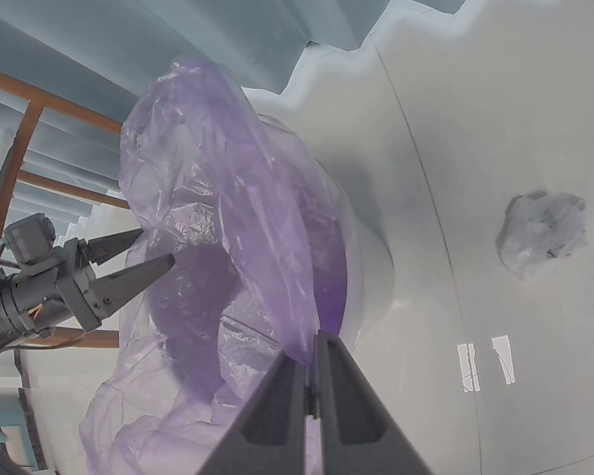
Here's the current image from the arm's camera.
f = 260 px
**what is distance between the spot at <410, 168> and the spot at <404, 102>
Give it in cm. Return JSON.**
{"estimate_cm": 12}

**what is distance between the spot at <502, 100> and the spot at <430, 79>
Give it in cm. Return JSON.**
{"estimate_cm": 12}

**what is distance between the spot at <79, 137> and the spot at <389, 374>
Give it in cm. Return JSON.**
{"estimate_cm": 81}

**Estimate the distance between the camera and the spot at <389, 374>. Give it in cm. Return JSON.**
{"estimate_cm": 33}

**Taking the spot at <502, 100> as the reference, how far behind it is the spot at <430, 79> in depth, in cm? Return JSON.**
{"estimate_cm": 7}

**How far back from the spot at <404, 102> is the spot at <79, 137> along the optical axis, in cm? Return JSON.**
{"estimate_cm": 15}

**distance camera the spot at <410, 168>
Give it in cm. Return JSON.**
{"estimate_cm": 36}

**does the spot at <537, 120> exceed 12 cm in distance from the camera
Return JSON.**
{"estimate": true}

